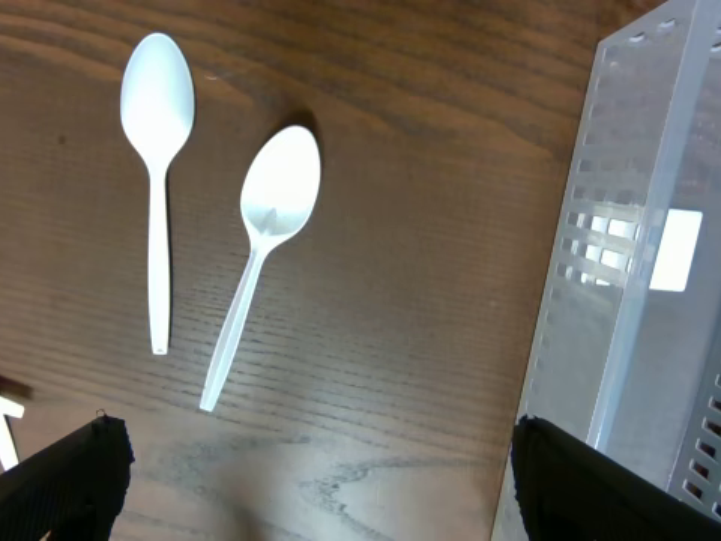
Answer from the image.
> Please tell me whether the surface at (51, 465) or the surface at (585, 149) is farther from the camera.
The surface at (585, 149)
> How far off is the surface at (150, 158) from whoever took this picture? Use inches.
9.5 inches
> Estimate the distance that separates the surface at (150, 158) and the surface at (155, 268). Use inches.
2.3 inches
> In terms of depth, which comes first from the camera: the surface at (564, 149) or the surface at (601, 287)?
The surface at (601, 287)
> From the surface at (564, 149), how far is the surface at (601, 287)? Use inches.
3.4 inches
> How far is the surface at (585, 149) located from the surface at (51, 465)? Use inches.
10.4 inches
